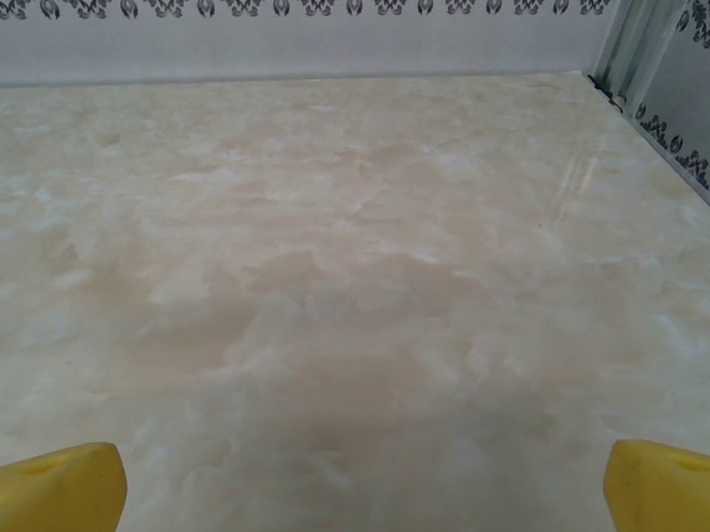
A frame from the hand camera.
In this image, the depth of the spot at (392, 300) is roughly nine inches.
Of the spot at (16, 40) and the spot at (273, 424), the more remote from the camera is the spot at (16, 40).
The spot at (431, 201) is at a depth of eleven inches.
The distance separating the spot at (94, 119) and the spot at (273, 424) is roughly eleven inches.
